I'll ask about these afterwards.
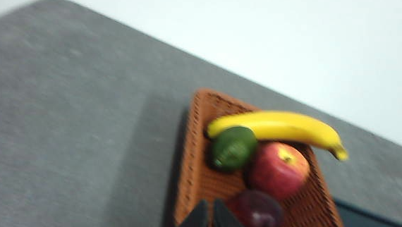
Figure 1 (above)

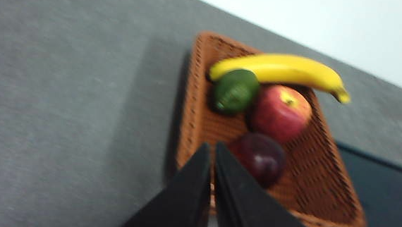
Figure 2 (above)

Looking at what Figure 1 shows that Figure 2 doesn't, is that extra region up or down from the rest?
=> Up
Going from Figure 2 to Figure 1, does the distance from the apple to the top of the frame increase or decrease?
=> Increase
